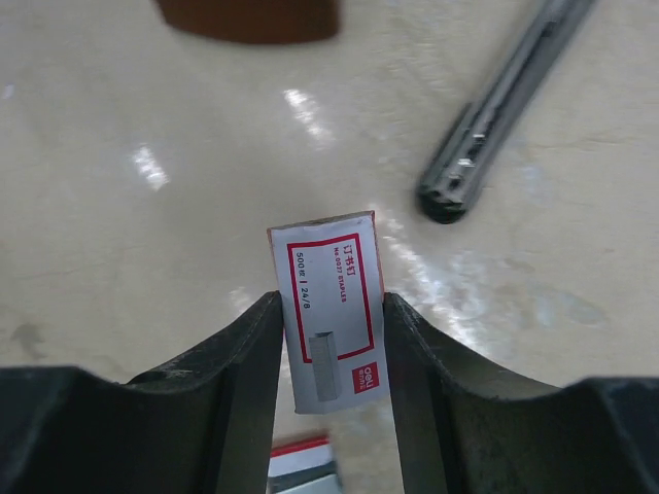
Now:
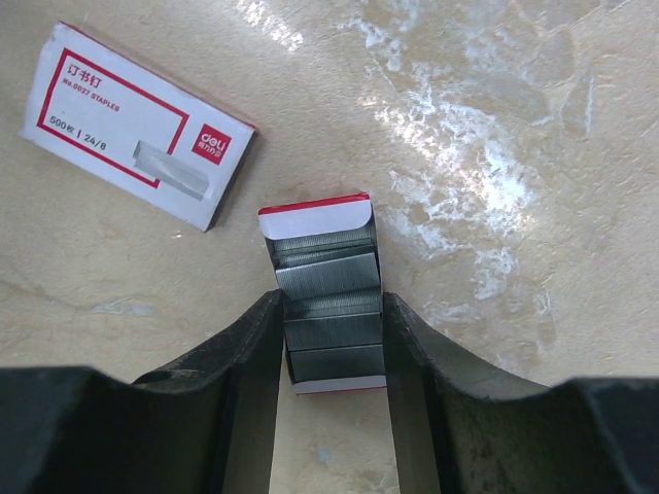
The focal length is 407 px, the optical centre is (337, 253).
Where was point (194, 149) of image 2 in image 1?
hidden
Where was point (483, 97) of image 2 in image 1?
hidden
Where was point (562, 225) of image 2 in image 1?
hidden
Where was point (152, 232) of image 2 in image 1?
hidden
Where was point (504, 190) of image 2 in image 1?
hidden
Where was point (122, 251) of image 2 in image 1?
hidden
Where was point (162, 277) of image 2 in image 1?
hidden
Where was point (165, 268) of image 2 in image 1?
hidden
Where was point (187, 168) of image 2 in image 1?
hidden
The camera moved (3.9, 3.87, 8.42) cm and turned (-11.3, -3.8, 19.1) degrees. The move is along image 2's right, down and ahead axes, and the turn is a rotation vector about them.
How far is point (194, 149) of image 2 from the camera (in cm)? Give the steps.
Match in image 1: hidden, so can't triangulate
Depth by eye ~ 13.2 cm
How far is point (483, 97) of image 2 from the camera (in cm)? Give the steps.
Match in image 1: hidden, so can't triangulate
Depth by eye ~ 13.7 cm
